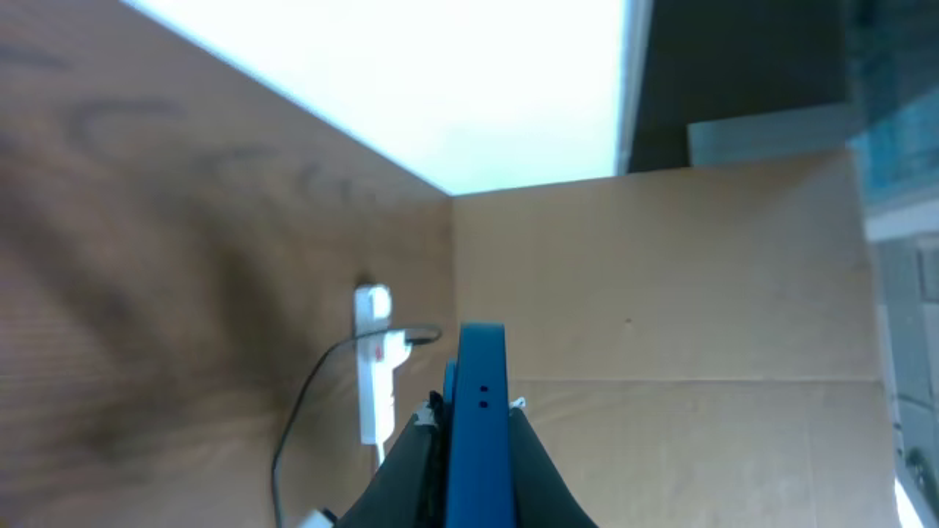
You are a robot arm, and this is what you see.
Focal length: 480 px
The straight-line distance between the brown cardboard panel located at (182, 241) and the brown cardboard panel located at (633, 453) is 86.2 centimeters.
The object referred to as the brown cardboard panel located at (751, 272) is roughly 76.1 centimeters long.
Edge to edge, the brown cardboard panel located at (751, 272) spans 40.4 centimeters.
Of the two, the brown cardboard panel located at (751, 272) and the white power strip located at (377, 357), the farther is the brown cardboard panel.
